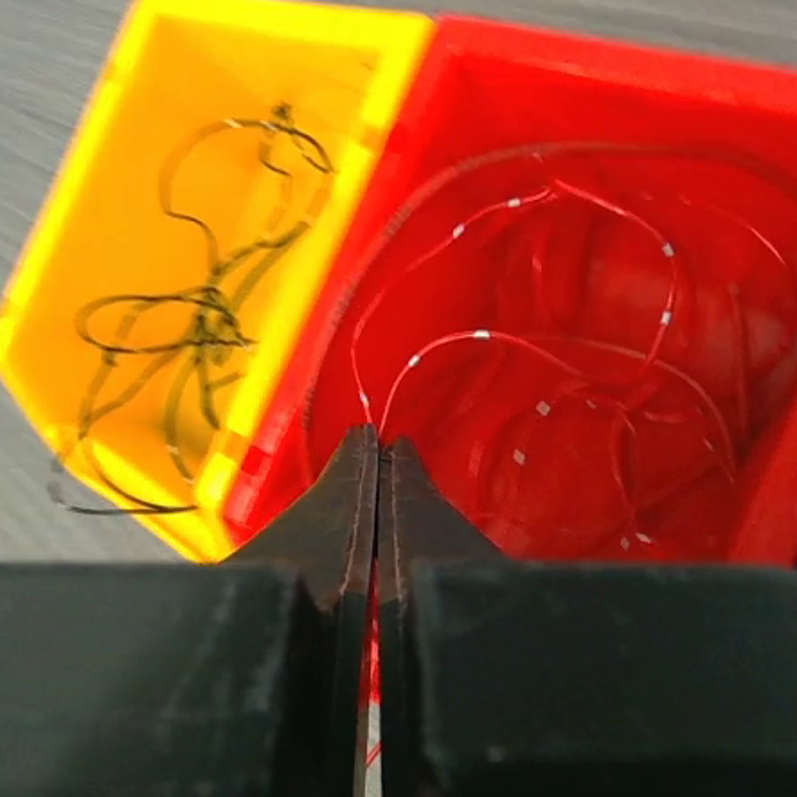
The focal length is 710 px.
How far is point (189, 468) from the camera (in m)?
0.258
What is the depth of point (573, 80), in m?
0.159
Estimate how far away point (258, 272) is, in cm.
27.8
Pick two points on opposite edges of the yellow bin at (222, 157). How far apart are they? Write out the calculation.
Physical size ~ 17.2 cm
Edges: (90, 484), (280, 1)
Size in pixels = sqrt((280 - 90)**2 + (484 - 1)**2) = 519 px
